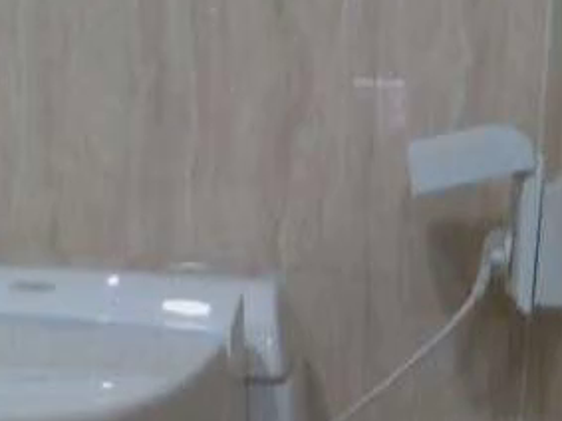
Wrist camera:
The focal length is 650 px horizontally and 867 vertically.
The estimated depth of the surface at x=60, y=70 from the camera is 813 mm.
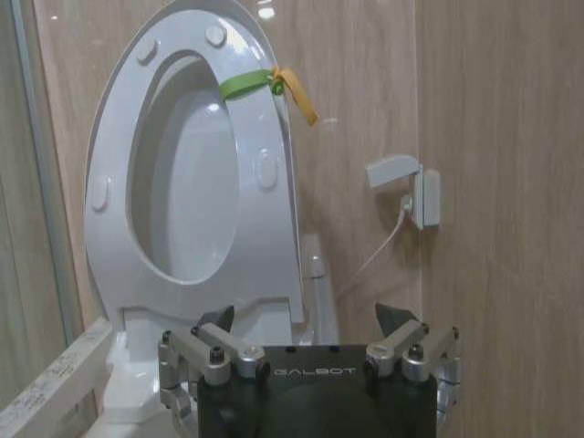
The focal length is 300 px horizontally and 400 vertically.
The estimated depth of the surface at x=27, y=202 from the camera is 865 mm.
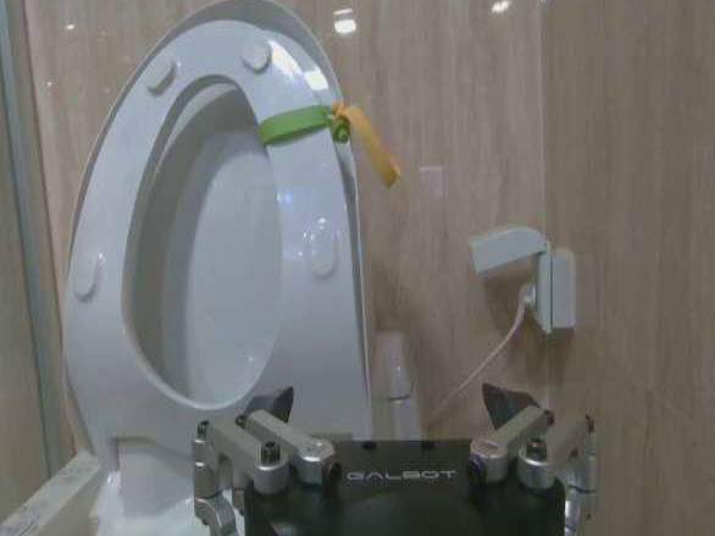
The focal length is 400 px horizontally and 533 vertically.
The estimated depth of the lid @ x=220, y=271 from the camera is 540 mm.
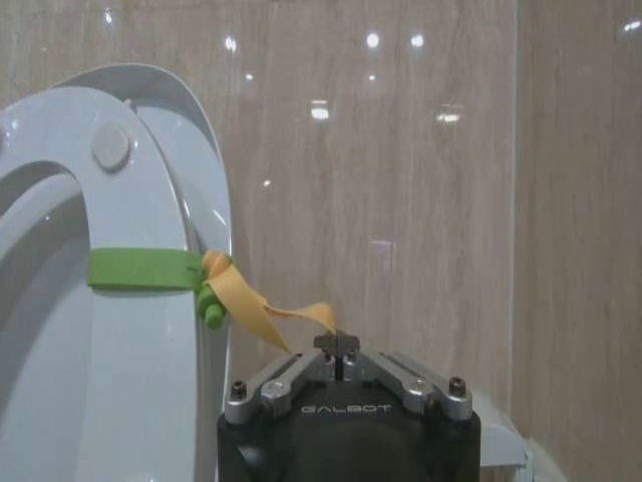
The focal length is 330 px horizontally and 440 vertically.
The estimated depth of the surface at x=417, y=175 from the camera is 547 mm.
